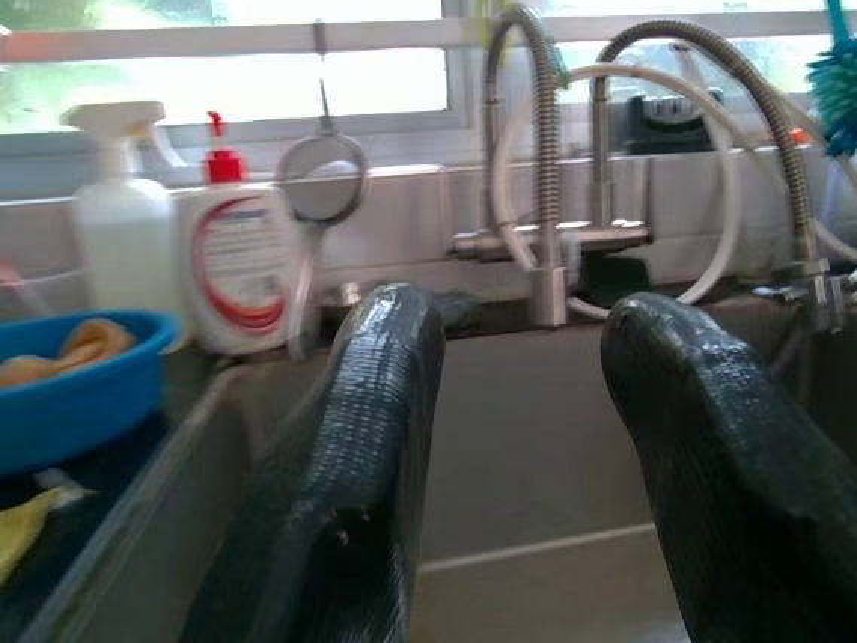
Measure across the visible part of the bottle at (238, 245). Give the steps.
True size: about 15.3 cm
Opposite edges: (238, 155), (238, 354)
Size in the image = 354 - 155 = 199 px
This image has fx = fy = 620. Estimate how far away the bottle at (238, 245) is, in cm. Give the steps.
Distance = focal length * true size / size in the image = 620 * 15.3 / 199 = 47.7 cm
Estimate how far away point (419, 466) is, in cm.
7.6
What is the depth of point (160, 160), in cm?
47.3
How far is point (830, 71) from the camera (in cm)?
44.7
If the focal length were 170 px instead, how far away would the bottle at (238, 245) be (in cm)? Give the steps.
Distance = focal length * true size / size in the image = 170 * 15.3 / 199 = 13.1 cm
